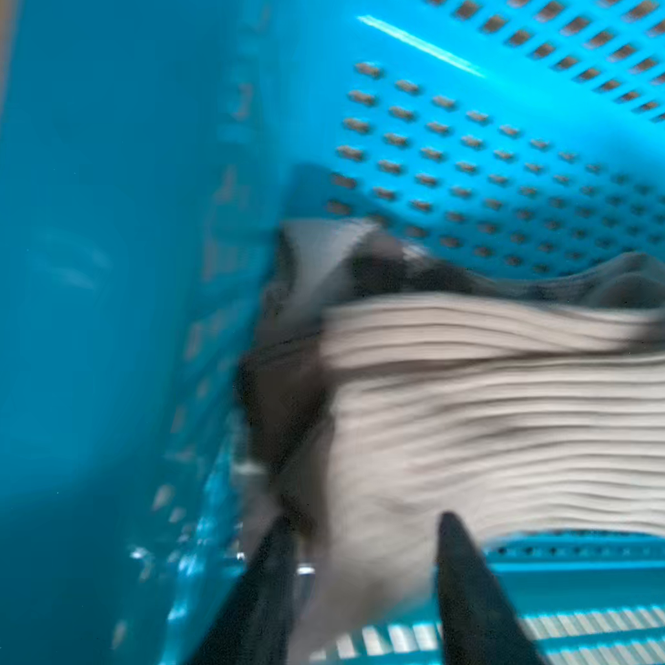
In the approach direction, what's the distance between the fingertips and the teal basket at x=563, y=82?
About 4.3in along the axis.

The teal basket at x=563, y=82 sits on which side of the fingers, left or right?
Right!

